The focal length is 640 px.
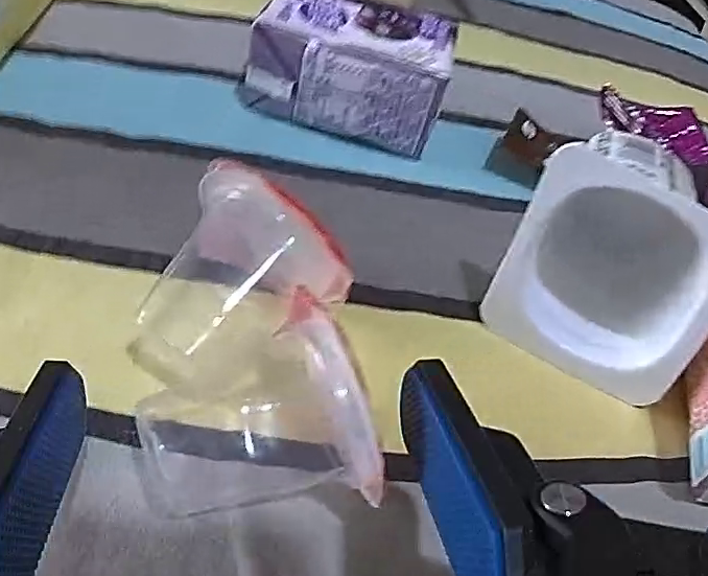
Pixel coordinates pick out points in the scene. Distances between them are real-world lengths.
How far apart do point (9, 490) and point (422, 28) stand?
0.692ft

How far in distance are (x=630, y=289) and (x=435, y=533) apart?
0.084 metres

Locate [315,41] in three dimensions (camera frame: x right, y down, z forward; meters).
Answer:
(-0.012, -0.084, 0.209)

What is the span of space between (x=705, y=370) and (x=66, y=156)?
0.690ft

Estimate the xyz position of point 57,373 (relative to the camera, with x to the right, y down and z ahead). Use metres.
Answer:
(-0.052, 0.017, 0.106)

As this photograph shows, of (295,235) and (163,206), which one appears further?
(163,206)

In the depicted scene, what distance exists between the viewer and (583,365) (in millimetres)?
180

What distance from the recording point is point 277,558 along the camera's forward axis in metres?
0.129

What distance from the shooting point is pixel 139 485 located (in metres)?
0.131

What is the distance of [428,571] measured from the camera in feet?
0.444

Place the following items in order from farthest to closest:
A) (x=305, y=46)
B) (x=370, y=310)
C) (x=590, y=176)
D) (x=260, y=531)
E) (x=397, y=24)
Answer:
(x=397, y=24) → (x=305, y=46) → (x=370, y=310) → (x=590, y=176) → (x=260, y=531)

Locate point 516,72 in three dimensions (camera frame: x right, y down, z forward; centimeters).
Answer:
(8.5, -10.6, 30.7)

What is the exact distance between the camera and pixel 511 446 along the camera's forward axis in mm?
98

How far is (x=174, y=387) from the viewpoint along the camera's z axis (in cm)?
14.9

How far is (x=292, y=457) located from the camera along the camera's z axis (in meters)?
0.146

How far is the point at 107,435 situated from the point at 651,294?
0.478 feet

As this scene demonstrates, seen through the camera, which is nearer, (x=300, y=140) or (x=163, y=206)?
(x=163, y=206)

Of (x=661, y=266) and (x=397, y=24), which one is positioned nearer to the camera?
(x=661, y=266)

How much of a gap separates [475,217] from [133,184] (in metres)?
0.116

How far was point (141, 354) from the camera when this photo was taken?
0.504ft

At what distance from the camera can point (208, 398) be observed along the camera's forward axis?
146mm

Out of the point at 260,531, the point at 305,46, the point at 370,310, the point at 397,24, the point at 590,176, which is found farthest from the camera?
the point at 397,24
